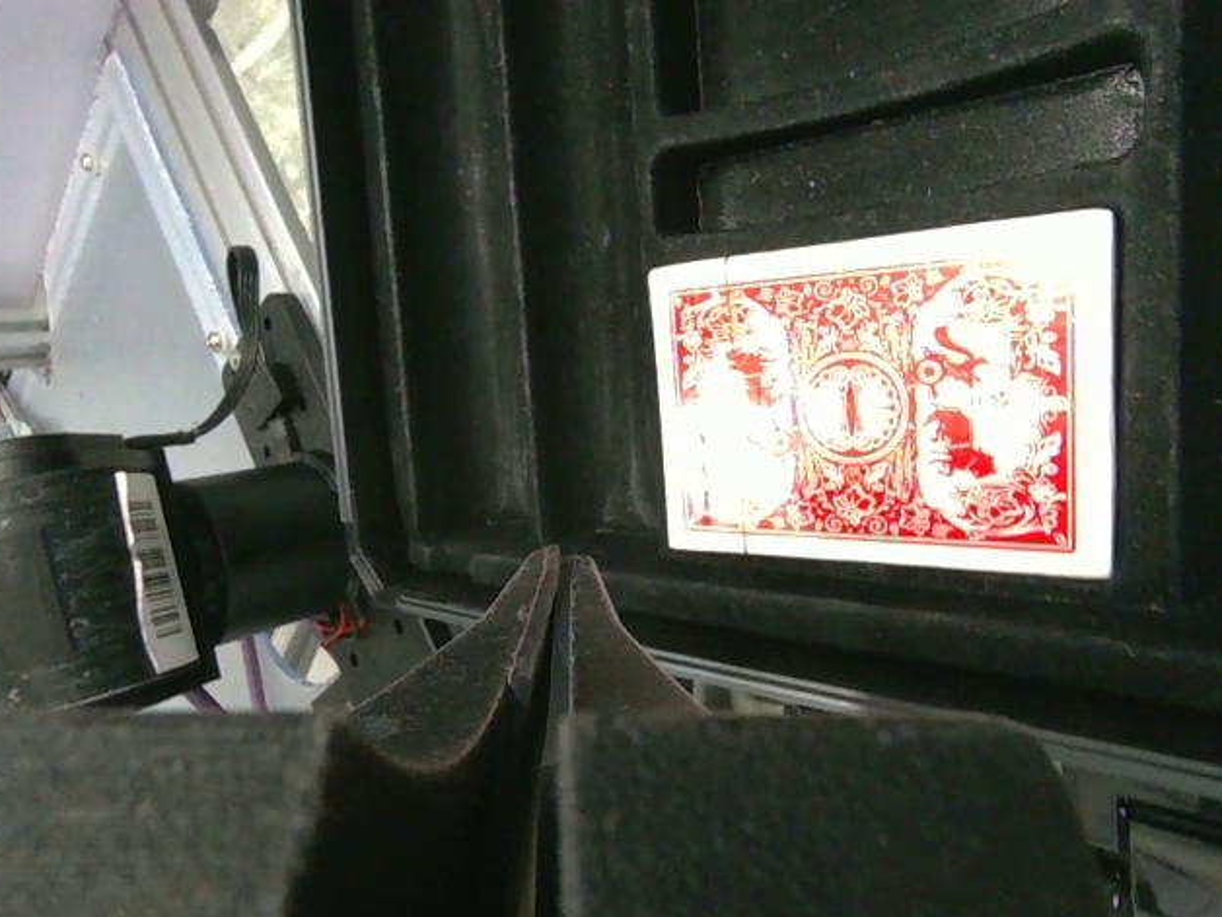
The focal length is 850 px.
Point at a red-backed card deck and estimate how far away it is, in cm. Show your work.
Pixel: (890, 407)
Edge pixels: (660, 394), (1112, 394)
Apparent size = 1112 - 660 = 452 px
Real size ≈ 9.0 cm
Distance = focal length · real size / apparent size = 850 · 9.0 / 452 = 16.9 cm
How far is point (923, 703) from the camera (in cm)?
15.0
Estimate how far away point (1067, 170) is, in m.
0.149
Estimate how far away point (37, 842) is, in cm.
3.0
